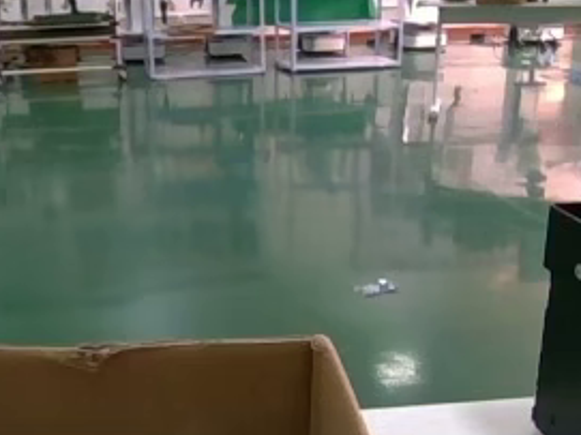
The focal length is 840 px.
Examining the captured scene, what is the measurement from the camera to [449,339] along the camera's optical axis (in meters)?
2.686

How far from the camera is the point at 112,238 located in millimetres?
3385

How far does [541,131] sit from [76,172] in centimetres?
249.8

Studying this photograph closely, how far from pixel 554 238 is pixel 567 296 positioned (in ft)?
0.126

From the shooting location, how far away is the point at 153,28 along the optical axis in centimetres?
639.1

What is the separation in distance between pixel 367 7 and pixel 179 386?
6.156 m

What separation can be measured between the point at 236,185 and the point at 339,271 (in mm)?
1068

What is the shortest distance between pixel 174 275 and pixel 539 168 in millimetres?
2078

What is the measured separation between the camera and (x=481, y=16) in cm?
469.2

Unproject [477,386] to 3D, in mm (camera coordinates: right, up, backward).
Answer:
(502, -468, -2440)

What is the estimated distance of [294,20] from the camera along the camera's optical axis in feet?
20.384

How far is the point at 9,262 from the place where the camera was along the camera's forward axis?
122.16 inches

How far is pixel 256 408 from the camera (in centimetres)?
40.6

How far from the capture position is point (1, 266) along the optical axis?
3077 mm

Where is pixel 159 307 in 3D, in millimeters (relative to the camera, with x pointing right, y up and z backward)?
(-447, -306, -2842)

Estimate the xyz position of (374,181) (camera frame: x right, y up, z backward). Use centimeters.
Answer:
(38.3, 17.5, -417.5)

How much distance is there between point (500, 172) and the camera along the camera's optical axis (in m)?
4.310

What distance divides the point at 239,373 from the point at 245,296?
2545 mm
